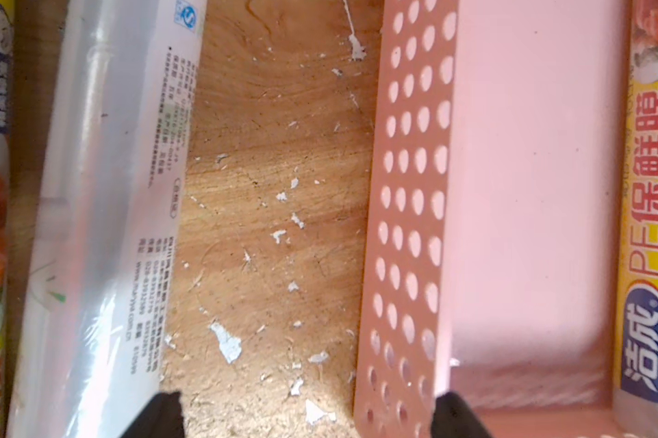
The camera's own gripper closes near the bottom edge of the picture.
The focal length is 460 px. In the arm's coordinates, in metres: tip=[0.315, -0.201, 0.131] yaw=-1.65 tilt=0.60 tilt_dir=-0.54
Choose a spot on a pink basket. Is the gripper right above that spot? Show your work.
Pink basket: at (491, 253)
Spot straight below the gripper: (224, 291)
Gap right in the image ≈ 0.138 m
Gap up in the image ≈ 0.010 m
Image right, in the arm's axes = (cos(yaw), sin(yaw)) = (cos(-1.65), sin(-1.65)) = (-0.079, -0.997)
Image up, in the arm's axes = (-sin(yaw), cos(yaw)) = (0.997, -0.079)
Move = gap right × image right + gap up × image up = 0.138 × (-0.079, -0.997) + 0.010 × (0.997, -0.079) = (-0.001, -0.138) m
Target = tip + move = (0.315, -0.201) + (-0.001, -0.138) = (0.314, -0.339) m
Distance to move = √((-0.001)² + (-0.138)²) = 0.138 m
Lined up (within 0.02 m)? 0.138 ≥ 0.02, so no
